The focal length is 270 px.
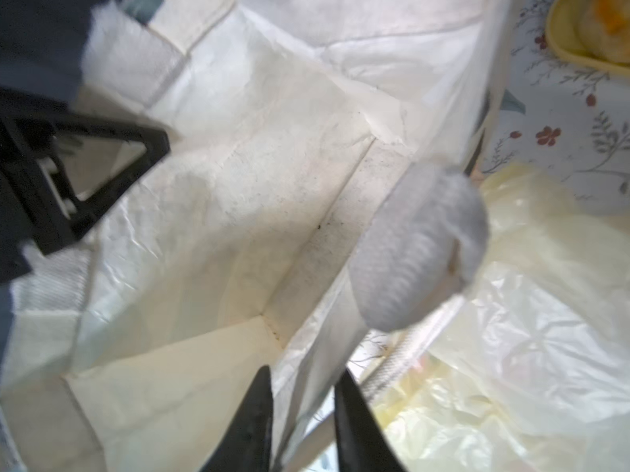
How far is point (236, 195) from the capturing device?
0.245m

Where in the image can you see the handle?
(420, 248)

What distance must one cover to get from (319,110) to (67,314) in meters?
0.245

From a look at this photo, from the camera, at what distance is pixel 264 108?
196 mm

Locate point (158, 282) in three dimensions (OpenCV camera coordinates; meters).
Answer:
(-0.143, 0.039, 0.239)

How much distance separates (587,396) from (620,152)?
0.620 ft

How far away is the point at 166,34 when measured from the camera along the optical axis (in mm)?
122

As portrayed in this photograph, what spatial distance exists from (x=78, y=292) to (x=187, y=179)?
0.108 m

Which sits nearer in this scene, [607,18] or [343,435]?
[343,435]

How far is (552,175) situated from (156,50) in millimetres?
310

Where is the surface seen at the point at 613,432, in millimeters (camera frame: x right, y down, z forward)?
(158, 97, 150)

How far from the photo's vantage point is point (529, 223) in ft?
0.527

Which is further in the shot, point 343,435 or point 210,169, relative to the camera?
point 210,169

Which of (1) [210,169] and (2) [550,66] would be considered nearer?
(1) [210,169]

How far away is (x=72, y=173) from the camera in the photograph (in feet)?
0.497

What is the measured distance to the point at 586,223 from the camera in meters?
0.144

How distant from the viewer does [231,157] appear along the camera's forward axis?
0.703ft

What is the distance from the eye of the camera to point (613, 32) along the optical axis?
0.198 m
